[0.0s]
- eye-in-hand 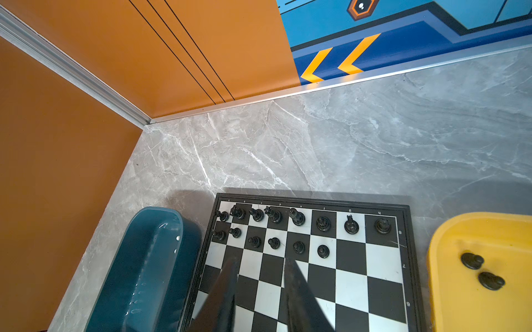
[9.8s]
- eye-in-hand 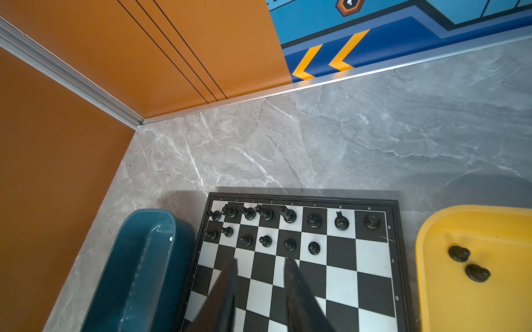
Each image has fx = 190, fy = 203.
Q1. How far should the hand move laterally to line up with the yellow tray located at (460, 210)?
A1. 19cm right.

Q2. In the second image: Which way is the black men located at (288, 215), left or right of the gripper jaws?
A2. Right.

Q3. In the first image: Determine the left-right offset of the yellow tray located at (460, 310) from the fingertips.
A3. 21cm right.

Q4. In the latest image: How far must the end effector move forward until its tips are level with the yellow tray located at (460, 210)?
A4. 8cm.

